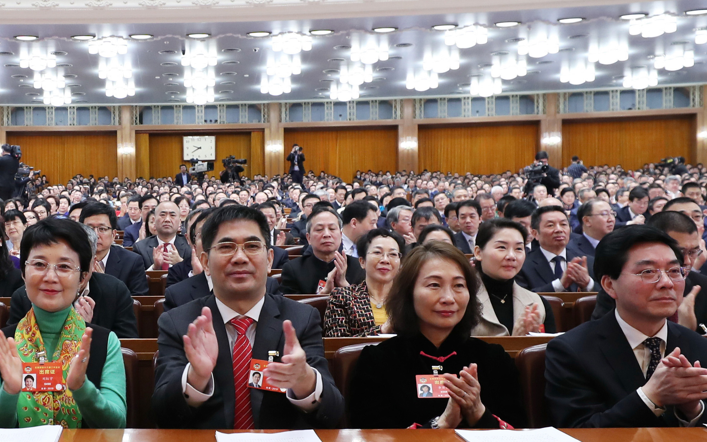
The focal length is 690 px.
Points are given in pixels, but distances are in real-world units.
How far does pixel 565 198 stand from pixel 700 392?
8.15 metres

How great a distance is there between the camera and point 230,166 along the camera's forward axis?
52.8 feet

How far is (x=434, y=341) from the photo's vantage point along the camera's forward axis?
2277 millimetres

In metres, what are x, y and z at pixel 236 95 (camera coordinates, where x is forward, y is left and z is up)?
(23.66, 4.15, 4.44)

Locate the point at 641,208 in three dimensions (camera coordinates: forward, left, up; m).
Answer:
(7.99, -3.04, 0.16)

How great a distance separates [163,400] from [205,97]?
2054 cm

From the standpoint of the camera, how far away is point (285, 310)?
2.23 meters

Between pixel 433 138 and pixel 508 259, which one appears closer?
pixel 508 259

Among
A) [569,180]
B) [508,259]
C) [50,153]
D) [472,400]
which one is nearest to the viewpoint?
[472,400]

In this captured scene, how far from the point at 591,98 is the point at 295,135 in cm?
1012

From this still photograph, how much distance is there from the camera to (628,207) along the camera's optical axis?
8.44 meters

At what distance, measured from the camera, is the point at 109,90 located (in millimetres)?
19993

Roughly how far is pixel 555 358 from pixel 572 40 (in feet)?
49.9

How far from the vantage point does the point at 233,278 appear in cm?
209

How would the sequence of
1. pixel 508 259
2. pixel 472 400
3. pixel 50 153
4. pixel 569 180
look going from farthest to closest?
pixel 50 153 → pixel 569 180 → pixel 508 259 → pixel 472 400

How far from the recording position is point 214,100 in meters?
24.5

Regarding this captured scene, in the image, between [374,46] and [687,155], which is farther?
[687,155]

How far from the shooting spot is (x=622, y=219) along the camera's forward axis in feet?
26.0

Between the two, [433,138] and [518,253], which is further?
[433,138]

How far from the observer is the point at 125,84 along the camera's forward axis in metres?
19.3

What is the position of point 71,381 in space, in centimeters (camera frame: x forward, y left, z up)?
(178, 76, -43)

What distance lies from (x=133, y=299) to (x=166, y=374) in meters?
1.96

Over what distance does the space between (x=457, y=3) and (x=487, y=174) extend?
11460 mm
